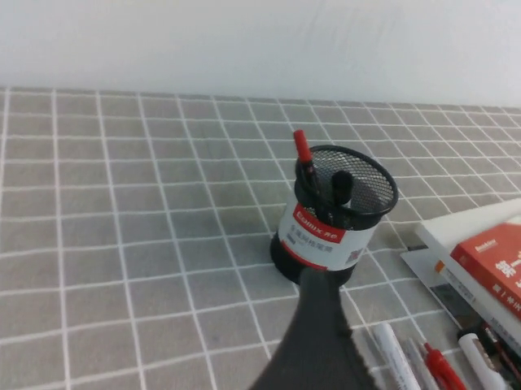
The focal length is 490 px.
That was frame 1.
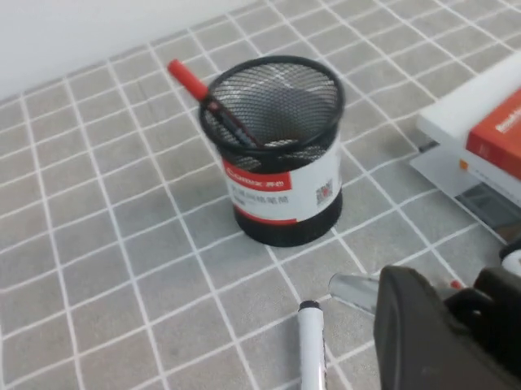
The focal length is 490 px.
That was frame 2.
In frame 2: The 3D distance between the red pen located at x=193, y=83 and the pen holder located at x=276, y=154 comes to 0.065 meters.
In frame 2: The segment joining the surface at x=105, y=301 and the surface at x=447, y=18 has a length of 0.415 meters.
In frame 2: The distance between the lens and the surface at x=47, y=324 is 0.346 meters.
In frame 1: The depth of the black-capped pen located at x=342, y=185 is 0.401 meters.
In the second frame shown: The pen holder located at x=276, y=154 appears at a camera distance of 0.285 meters.
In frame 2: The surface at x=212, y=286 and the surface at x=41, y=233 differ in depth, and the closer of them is the surface at x=212, y=286.
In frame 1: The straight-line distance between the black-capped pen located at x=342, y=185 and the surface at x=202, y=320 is 0.158 meters.
